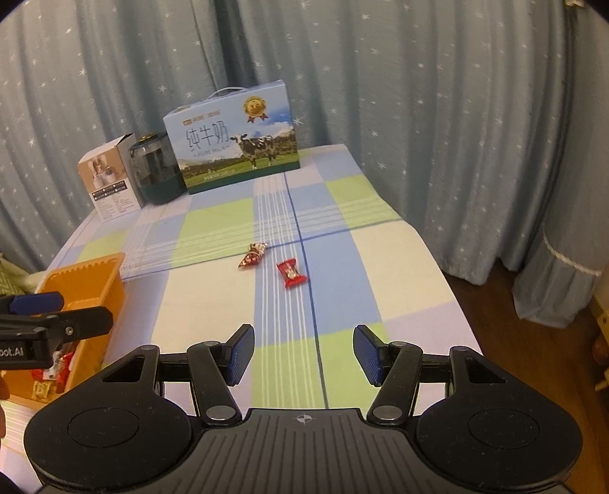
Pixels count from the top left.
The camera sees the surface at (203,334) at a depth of 13 inches.
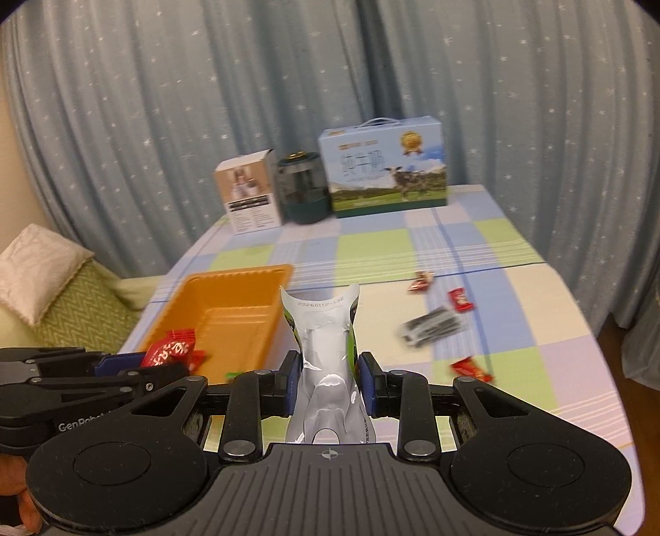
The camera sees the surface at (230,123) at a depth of 32 inches.
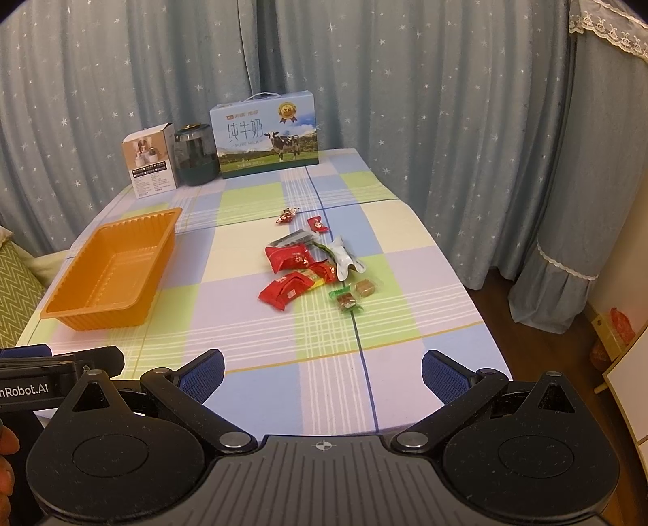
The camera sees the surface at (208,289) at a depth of 17 inches.
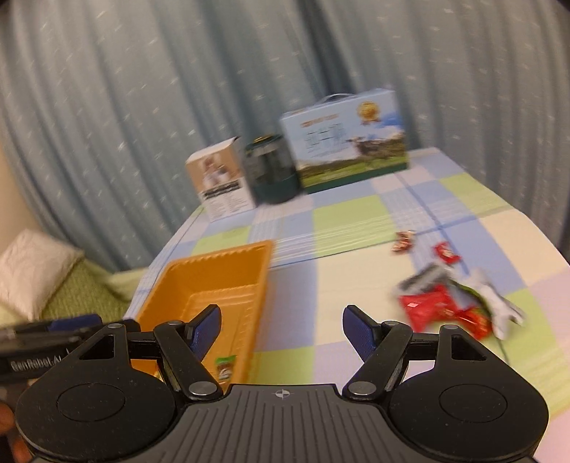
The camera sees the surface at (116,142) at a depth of 34 inches.
